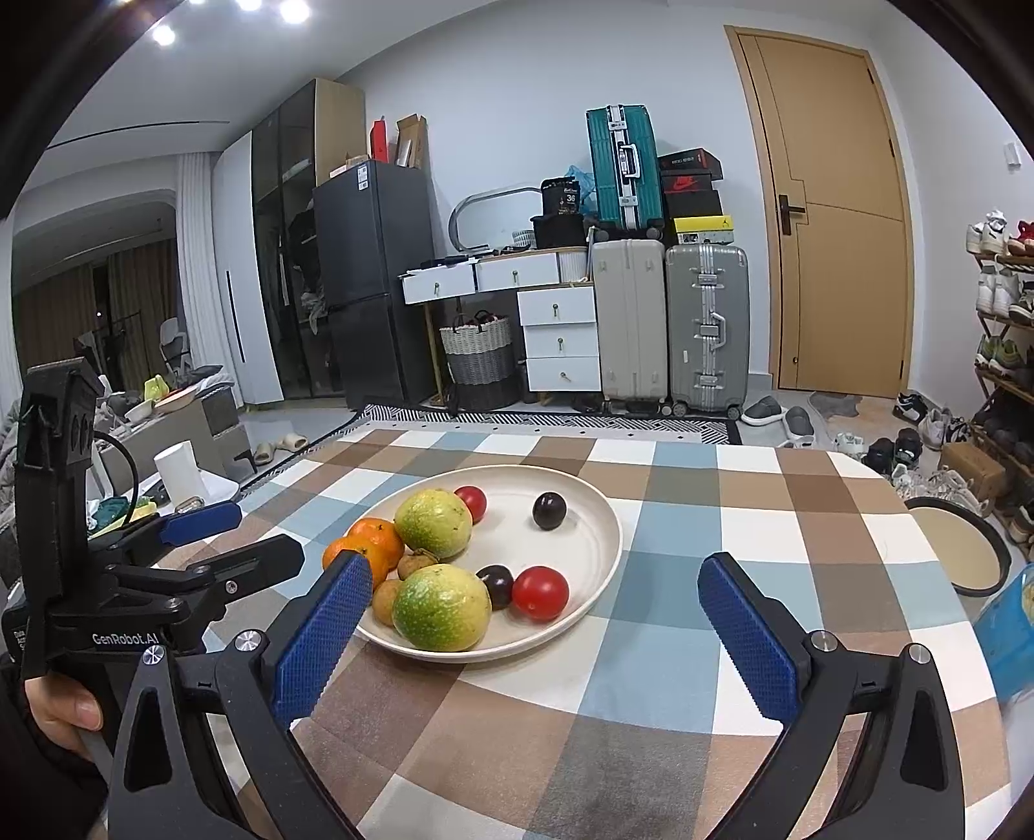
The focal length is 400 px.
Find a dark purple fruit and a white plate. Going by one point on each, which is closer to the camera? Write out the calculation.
Dark purple fruit: pixel (497, 579), depth ≈ 21.7 cm
White plate: pixel (583, 549), depth ≈ 26.3 cm
Compare the depths: 21.7 < 26.3
Closer to the camera: dark purple fruit
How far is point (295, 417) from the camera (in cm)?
247.2
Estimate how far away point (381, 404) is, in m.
2.206
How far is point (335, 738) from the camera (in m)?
0.141
